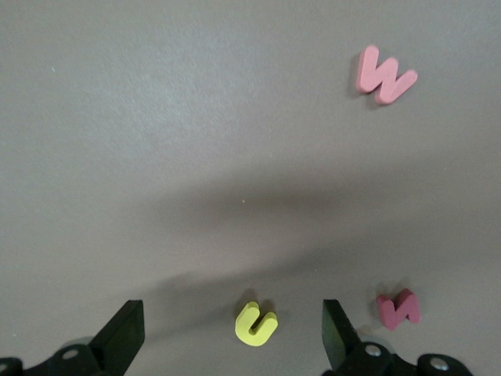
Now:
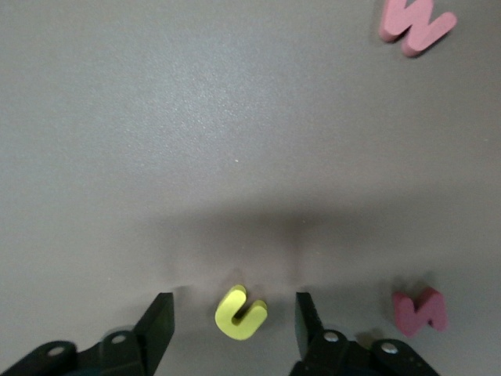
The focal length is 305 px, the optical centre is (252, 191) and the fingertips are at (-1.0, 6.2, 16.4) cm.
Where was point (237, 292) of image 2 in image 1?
[252, 309]
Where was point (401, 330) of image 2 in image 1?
[386, 325]
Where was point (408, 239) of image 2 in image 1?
[387, 253]
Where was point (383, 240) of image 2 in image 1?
[368, 255]
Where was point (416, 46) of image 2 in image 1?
[386, 98]
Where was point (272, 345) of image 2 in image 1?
[282, 347]
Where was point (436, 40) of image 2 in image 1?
[402, 93]
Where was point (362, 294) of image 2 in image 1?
[353, 299]
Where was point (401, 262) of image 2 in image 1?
[382, 271]
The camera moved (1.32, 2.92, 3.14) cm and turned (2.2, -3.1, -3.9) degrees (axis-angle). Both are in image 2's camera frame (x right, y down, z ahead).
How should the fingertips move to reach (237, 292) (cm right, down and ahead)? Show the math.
Match in image 1: (252, 309)
Lens distortion: small
With the camera's turn undone = (252, 309) rotated by (-2.2, 3.1, 3.9) degrees = (260, 323)
Shift in y = 323 - 292 = 31 px
Pixels from centre = 323 - 191 = 132 px
Depth = (focal length * move down - pixels from centre * move ahead) / shift = (305 * 2.92 - 132 * 3.14) / 31 = (890.6 - 414.48) / 31 = 476.12 / 31 = 15.4 cm
Right of the camera = (x - centre x) * depth / focal length = (237 - 252) * 15.4 / 305 = -0.8 cm
Down from the camera = (y - centre y) * depth / focal length = (292 - 191) * 15.4 / 305 = 5.1 cm
From the fingertips = (right, down, depth) - fingertips = (-0.8, 5.1, 15.4) - (-1.0, 6.2, 16.4) = (0.2, -1.1, -1.0) cm
Is that point where the fingertips would close? maybe
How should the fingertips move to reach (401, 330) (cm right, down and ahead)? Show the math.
Match in image 1: (386, 325)
Lens distortion: small
With the camera's turn undone = (386, 325) rotated by (-2.2, 3.1, 3.9) degrees = (399, 353)
Shift in y = 353 - 330 = 23 px
Pixels from centre = 353 - 191 = 162 px
Depth = (focal length * move down - pixels from centre * move ahead) / shift = (305 * 2.92 - 162 * 3.14) / 23 = (890.6 - 508.68) / 23 = 381.92 / 23 = 16.6 cm
Right of the camera ≈ 8.2 cm
Down from the camera ≈ 7.7 cm
From the fingertips = (right, down, depth) - fingertips = (8.2, 7.7, 16.6) - (-1.0, 6.2, 16.4) = (9.2, 1.5, 0.2) cm
Is that point where the fingertips would close? no
